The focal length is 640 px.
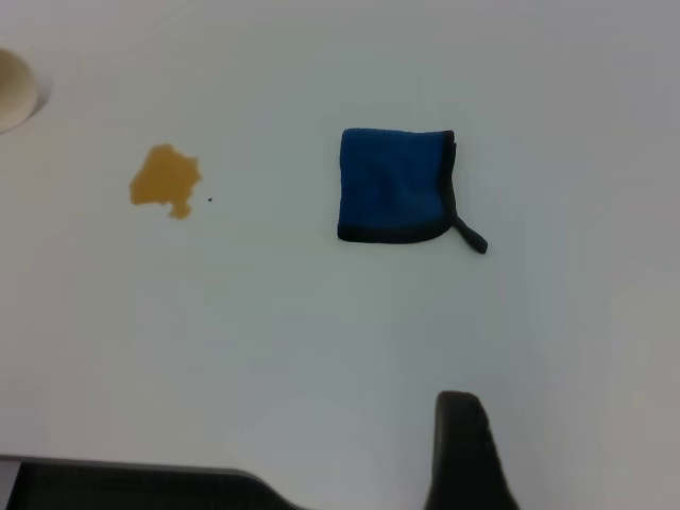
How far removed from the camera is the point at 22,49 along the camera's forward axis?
71.8 centimetres

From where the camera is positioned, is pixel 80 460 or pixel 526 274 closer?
pixel 80 460

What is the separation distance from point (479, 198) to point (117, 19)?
1.511 feet

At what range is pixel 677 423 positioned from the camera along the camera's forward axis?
0.461 m

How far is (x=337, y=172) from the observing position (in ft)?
1.972

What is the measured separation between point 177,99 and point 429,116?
25.6 cm

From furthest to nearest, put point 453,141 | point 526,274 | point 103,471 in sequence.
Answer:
point 453,141
point 526,274
point 103,471

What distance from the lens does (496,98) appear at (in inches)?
25.20

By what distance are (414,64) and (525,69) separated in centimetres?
11.1

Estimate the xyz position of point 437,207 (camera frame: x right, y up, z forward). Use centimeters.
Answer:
(9.0, 4.6, 56.4)

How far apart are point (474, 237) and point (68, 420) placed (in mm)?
353

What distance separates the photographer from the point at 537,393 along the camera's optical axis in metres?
0.477

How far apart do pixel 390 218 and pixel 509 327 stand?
137 mm

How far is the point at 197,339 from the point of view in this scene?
0.516 metres

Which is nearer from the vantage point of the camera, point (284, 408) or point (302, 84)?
point (284, 408)

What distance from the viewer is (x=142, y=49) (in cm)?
70.7

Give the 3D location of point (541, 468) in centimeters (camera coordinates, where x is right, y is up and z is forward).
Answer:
(14.3, -14.3, 45.0)

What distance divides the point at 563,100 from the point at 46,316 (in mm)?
511

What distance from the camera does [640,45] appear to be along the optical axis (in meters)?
0.669

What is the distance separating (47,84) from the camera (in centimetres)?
68.6

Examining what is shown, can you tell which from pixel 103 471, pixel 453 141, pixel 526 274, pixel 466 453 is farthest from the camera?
pixel 453 141

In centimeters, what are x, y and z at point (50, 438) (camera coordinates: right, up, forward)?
(-20.8, -13.1, 47.9)

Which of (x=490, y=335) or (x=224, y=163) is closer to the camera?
(x=490, y=335)
